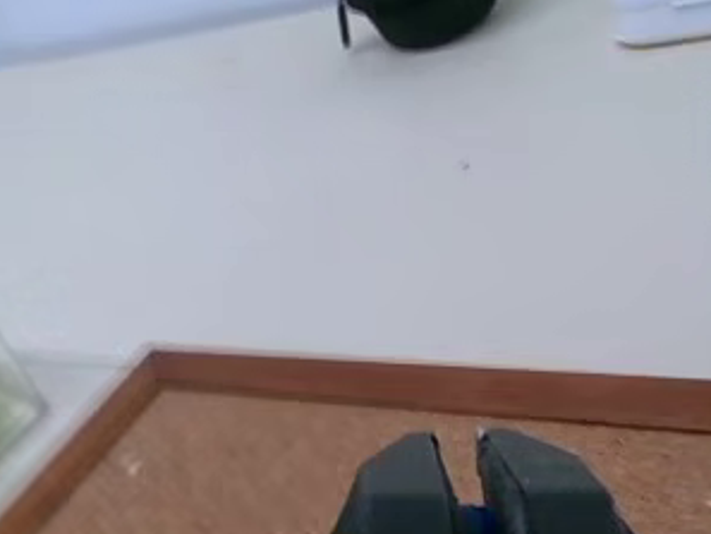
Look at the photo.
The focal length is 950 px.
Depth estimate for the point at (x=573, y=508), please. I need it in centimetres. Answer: 7.6 centimetres
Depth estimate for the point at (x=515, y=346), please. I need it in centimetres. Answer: 28.7 centimetres
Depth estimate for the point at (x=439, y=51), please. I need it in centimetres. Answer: 52.6 centimetres
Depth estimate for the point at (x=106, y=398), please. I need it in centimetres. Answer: 31.8 centimetres
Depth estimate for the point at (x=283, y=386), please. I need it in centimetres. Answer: 29.1 centimetres
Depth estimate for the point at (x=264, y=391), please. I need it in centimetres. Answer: 29.5 centimetres
